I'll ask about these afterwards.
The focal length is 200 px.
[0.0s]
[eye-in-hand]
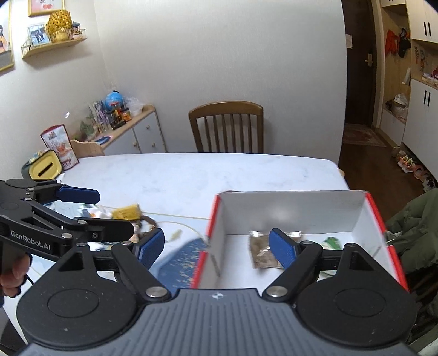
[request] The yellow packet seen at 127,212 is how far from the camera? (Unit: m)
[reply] 0.459
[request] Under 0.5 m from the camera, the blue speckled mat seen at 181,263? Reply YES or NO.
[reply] YES
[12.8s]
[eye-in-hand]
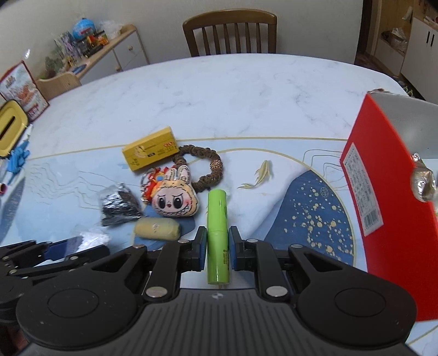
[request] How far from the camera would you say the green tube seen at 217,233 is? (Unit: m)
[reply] 0.137
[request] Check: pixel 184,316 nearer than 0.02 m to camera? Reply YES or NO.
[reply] NO
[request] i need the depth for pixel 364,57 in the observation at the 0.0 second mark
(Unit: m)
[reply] 1.780
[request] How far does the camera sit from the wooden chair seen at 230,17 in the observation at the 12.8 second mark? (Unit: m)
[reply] 0.721
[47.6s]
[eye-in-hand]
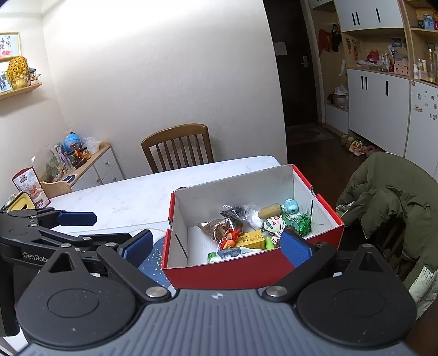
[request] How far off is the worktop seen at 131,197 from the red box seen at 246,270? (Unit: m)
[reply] 0.528
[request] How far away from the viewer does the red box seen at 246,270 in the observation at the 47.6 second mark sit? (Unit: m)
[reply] 0.272
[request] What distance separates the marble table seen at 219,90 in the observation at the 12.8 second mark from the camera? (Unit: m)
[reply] 0.344
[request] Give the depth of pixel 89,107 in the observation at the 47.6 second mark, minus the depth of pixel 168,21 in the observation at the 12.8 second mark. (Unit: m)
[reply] 0.385
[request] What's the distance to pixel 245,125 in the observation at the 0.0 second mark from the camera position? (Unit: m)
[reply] 1.199
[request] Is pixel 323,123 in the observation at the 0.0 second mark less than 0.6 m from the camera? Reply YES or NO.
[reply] NO
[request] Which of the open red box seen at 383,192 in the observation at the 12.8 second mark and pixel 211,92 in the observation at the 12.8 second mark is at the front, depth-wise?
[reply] open red box seen at 383,192 in the observation at the 12.8 second mark
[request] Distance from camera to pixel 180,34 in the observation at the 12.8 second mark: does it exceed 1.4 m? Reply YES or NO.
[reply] NO
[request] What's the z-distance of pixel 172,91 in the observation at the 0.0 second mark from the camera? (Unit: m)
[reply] 1.231
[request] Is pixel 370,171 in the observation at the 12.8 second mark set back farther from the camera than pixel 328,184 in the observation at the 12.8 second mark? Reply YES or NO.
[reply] NO
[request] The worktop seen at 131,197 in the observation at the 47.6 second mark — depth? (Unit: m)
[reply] 0.670
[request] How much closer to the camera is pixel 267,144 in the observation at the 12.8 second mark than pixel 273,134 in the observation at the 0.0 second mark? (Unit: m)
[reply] 1.009
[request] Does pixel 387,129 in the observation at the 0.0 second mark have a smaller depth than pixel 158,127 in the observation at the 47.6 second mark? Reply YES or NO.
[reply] NO
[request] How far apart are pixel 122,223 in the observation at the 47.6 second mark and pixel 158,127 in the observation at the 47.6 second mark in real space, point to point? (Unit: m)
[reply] 0.932
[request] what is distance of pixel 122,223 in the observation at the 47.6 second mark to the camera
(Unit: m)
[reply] 0.553
